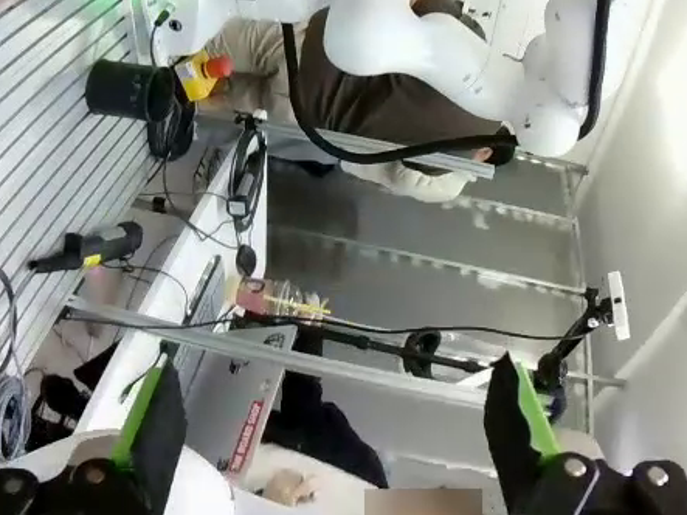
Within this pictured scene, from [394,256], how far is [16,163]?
10.629ft

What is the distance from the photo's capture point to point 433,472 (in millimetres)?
3033

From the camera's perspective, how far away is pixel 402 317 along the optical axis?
135.33 inches

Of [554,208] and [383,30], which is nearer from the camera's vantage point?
[383,30]

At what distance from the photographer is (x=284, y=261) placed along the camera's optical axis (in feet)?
12.125

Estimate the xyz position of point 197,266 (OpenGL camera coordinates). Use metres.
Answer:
(-0.270, -0.017, -1.021)

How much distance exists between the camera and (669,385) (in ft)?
8.049

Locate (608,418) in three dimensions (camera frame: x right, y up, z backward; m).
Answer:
(1.602, -0.972, -3.046)

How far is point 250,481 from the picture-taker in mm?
951

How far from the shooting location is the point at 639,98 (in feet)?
10.858

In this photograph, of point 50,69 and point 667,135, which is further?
point 667,135

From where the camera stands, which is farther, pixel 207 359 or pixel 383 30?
pixel 207 359

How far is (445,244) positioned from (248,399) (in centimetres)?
294.8

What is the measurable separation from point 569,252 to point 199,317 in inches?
133.10

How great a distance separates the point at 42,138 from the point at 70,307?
10.85 inches

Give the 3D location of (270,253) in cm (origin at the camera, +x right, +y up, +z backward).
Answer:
(-48.4, 2.4, -372.6)

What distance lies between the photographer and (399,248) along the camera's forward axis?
377.2 cm

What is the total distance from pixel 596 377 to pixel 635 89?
1.949 metres

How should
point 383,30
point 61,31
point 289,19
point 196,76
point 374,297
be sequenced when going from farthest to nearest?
point 374,297
point 196,76
point 289,19
point 383,30
point 61,31

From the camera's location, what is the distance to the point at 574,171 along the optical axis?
424.7 centimetres

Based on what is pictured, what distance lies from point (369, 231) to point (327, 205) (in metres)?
0.379

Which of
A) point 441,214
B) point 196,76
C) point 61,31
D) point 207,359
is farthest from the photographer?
point 441,214

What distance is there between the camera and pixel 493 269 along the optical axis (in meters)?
3.683
